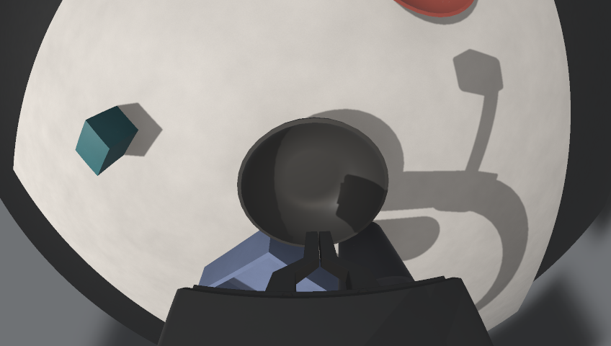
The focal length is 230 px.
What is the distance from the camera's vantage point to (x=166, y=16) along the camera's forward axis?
13.4 centimetres

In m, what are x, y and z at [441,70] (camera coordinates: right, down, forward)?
(0.117, -0.088, 0.162)

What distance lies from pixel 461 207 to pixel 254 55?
274 millimetres

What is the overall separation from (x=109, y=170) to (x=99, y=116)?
0.09 metres

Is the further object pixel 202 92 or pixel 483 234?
pixel 483 234

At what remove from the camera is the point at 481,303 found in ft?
1.32

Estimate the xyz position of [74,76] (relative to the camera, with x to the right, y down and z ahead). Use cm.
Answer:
(-24.7, -10.4, 14.3)

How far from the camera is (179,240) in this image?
247mm

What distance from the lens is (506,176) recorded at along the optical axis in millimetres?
217

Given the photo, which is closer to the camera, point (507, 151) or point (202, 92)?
point (202, 92)

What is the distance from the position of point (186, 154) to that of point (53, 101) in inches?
8.36

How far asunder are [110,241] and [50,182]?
5.77 inches

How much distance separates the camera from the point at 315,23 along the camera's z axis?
5.78 inches

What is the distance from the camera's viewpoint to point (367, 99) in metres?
0.18

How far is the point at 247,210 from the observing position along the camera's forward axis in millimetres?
182

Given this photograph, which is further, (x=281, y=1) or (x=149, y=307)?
(x=149, y=307)

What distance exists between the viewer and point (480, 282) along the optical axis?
1.118 ft
